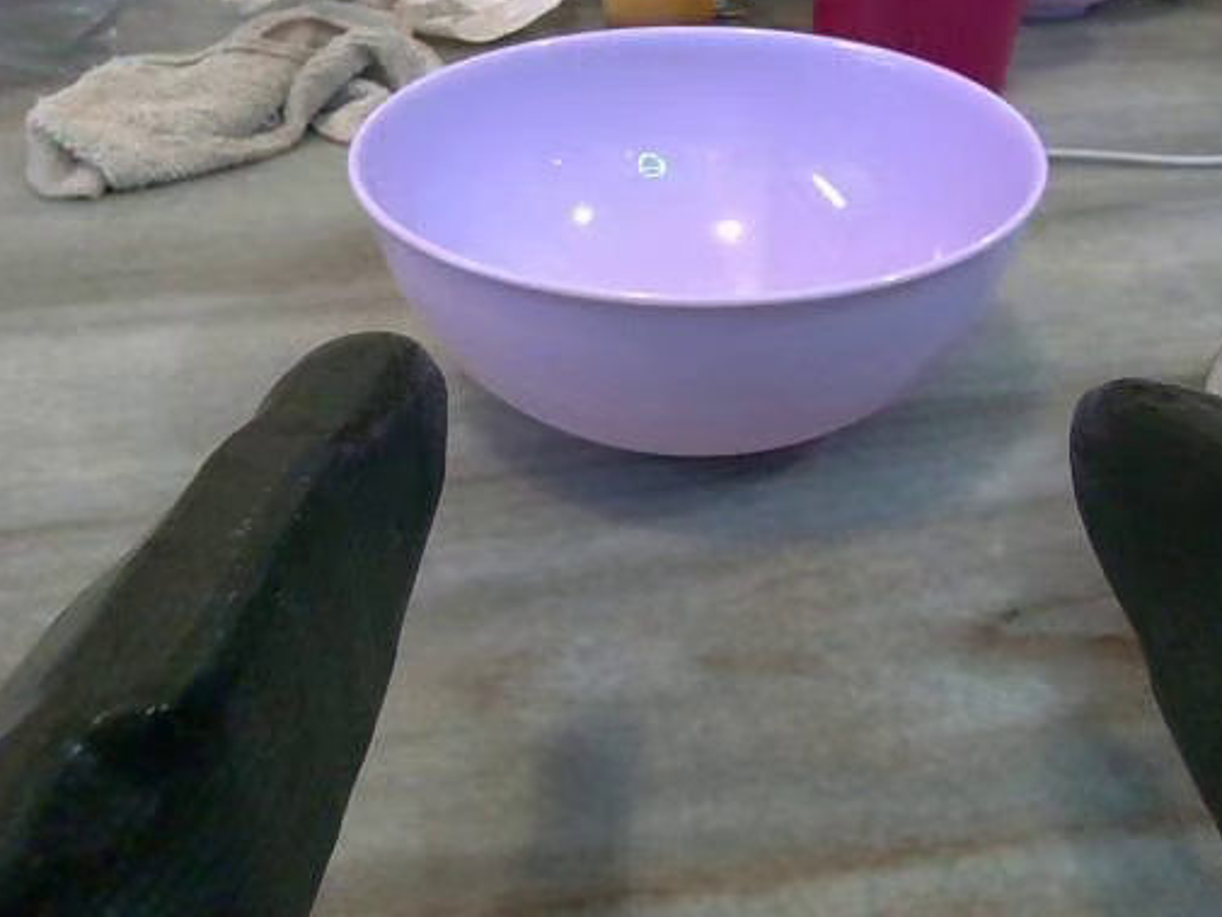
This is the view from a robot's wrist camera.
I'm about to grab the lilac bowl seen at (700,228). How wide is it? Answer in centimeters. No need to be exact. Best guess: 11 centimeters.
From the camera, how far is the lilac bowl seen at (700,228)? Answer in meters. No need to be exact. The camera is 0.25 meters from the lilac bowl seen at (700,228).
